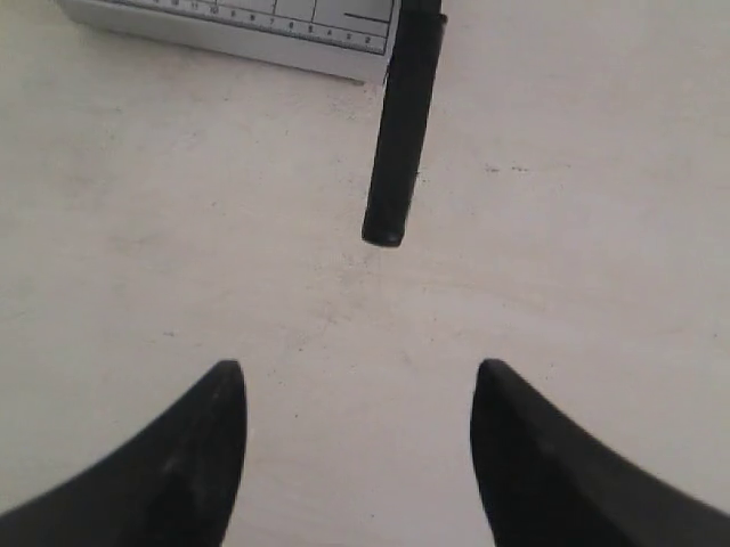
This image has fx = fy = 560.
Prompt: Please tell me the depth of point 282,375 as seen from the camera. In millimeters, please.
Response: 308 millimeters

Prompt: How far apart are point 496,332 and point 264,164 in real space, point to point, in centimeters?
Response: 16 centimeters

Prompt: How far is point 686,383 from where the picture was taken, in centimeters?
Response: 32 centimeters

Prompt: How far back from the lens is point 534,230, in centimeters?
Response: 32 centimeters

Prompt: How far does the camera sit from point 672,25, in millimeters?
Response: 341 millimeters

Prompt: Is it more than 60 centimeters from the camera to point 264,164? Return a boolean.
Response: False

